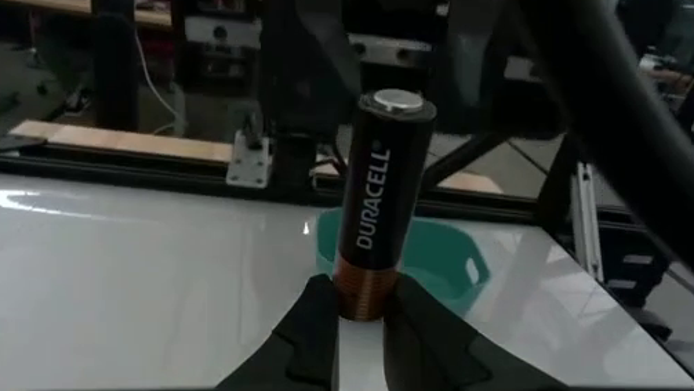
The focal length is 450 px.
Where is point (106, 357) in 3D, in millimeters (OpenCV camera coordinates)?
(-175, 118, 307)

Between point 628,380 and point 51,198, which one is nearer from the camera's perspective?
point 628,380

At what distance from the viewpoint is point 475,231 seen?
0.601m

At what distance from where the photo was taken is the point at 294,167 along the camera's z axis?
56.3 centimetres

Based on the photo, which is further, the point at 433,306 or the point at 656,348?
the point at 656,348

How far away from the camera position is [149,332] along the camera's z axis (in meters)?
0.337

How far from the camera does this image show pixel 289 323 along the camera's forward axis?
0.253 ft

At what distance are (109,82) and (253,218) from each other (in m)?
1.233

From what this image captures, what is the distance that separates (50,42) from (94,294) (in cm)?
322.2

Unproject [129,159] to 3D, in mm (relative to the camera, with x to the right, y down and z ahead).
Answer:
(-287, -47, 572)

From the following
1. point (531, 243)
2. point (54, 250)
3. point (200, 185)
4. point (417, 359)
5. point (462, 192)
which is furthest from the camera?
point (462, 192)

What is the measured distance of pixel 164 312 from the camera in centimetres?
35.9

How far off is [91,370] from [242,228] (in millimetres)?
229

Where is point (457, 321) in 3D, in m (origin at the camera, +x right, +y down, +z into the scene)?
(0.019, 0.022, 0.079)

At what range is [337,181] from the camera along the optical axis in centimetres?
62.1

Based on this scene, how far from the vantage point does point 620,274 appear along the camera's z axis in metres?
0.691

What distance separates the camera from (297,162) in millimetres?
563

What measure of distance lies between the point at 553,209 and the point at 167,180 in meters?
0.515

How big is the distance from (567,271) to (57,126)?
2.373 ft

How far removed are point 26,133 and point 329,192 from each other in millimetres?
430

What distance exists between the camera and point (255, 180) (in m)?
0.569

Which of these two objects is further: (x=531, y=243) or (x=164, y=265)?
(x=531, y=243)

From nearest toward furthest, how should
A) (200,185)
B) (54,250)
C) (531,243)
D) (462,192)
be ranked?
(54,250) → (200,185) → (531,243) → (462,192)
